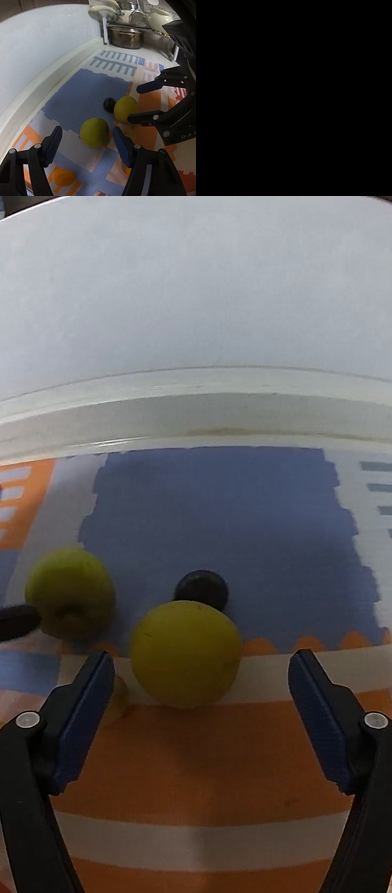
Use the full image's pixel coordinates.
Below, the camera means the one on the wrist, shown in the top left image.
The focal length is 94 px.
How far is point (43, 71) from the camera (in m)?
0.24
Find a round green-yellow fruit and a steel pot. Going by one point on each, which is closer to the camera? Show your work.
Round green-yellow fruit: at (94, 132), depth: about 12.8 cm
Steel pot: at (125, 38), depth: about 34.4 cm
Comparison: 12.8 < 34.4
Closer: round green-yellow fruit
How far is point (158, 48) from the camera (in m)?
0.40
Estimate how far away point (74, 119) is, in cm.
19.5
